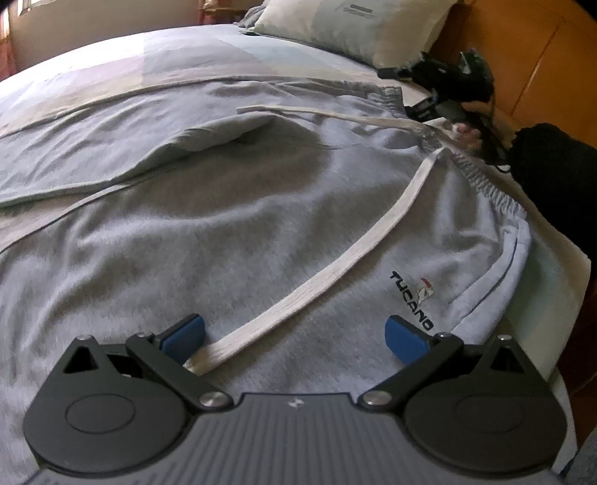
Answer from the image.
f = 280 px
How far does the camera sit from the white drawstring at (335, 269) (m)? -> The depth is 0.179 m.
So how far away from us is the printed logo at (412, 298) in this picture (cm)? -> Its depth is about 17.7 cm.
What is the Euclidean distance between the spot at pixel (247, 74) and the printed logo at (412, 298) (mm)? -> roughly 434 mm
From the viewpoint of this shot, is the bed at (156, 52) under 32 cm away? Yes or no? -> No.
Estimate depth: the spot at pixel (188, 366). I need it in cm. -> Maybe 12.4 cm.
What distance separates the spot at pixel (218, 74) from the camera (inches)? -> Close to 15.2 in.
